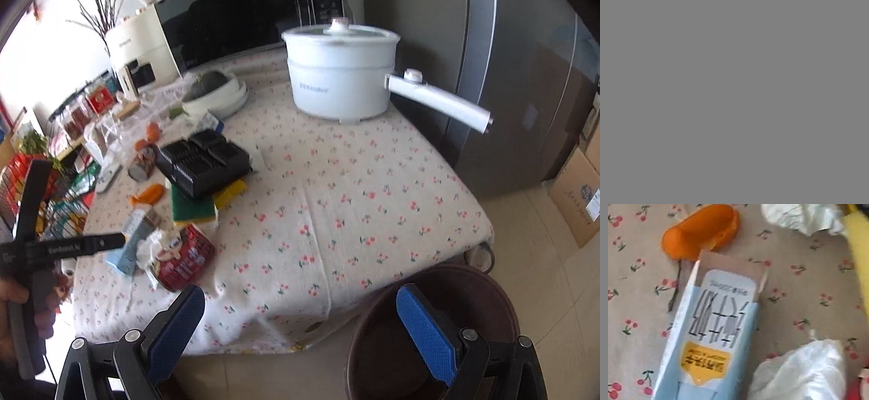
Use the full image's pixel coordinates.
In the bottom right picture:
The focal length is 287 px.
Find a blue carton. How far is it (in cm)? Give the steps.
Position in the image: (707, 355)
Endpoints: (667, 340), (746, 359)
Size in pixels = √((746 - 667)² + (359 - 340)²) = 81 px
Actual size ≈ 4.8 cm
Depth = focal length × actual size / size in pixels = 287 × 4.8 / 81 = 17.0 cm
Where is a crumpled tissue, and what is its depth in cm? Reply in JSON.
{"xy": [804, 397], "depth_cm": 17.6}
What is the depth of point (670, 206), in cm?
23.3
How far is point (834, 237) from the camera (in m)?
0.247
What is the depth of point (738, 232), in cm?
23.4
